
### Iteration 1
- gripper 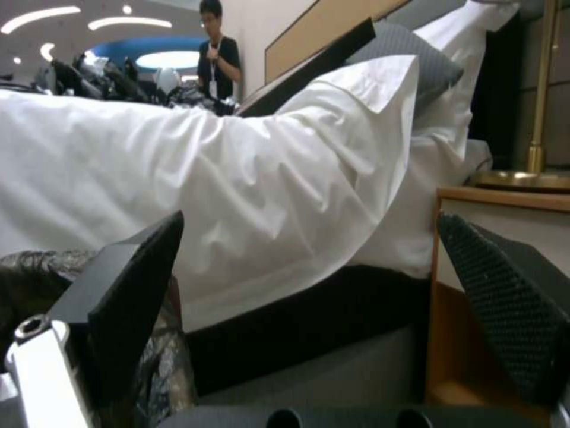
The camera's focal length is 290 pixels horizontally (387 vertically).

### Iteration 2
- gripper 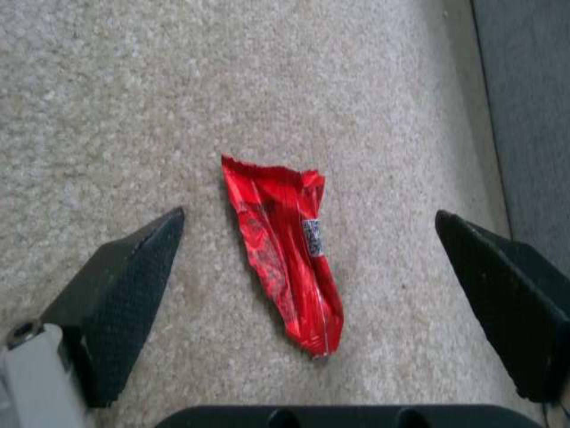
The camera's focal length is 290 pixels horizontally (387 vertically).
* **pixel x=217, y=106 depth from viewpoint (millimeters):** 167
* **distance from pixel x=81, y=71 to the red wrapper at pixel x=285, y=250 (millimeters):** 115
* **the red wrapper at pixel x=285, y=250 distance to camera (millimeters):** 156
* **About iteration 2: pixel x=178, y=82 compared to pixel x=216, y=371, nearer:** pixel x=216, y=371
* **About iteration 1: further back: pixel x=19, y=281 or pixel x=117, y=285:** pixel x=19, y=281
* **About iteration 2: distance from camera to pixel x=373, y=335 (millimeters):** 197
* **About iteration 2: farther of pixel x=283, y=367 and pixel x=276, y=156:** pixel x=276, y=156
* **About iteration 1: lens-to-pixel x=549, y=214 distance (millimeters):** 446
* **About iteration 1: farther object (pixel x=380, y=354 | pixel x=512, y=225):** pixel x=380, y=354
